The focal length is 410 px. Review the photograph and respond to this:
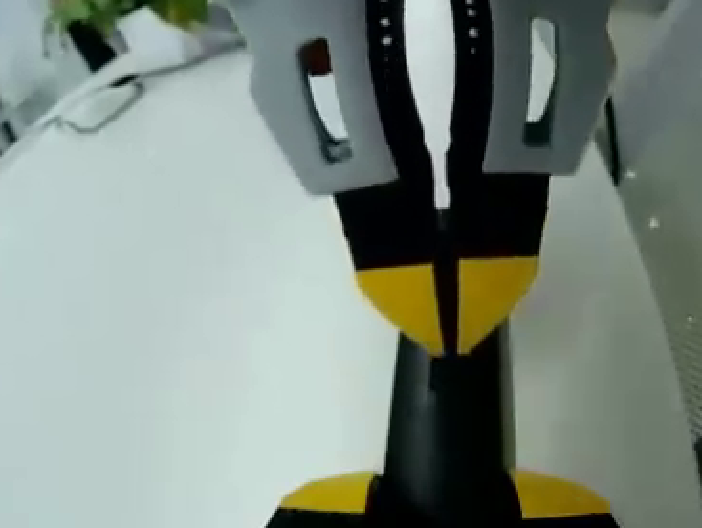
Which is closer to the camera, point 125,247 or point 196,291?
point 196,291

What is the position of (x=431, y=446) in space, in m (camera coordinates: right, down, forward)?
(0.024, 0.060, 0.121)

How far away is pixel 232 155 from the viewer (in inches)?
12.40

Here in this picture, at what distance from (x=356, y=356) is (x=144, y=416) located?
4.51 inches

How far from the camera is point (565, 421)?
0.12 metres

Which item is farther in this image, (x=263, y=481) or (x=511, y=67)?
(x=263, y=481)

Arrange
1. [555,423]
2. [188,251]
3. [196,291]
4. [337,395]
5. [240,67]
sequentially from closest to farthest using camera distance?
1. [555,423]
2. [337,395]
3. [196,291]
4. [188,251]
5. [240,67]

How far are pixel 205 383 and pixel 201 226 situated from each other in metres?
0.12

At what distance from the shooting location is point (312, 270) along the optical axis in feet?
0.69

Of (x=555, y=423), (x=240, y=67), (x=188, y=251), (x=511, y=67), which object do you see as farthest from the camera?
(x=240, y=67)

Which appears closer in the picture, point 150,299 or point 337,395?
point 337,395

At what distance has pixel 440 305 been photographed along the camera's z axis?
0.370 ft

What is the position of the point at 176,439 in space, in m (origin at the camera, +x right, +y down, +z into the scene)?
(-0.085, 0.078, 0.163)

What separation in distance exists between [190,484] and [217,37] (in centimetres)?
60.1

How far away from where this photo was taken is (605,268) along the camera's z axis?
163 mm

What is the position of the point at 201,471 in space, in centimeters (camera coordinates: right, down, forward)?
(-6.9, 8.7, 15.1)

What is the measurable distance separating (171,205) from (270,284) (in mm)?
135

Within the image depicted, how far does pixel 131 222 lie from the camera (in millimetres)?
288

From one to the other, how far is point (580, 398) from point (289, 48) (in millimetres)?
147

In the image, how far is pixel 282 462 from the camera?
0.482 feet

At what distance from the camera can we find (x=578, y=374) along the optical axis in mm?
135

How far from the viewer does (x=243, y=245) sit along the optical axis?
0.24 meters

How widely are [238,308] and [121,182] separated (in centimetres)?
23.8
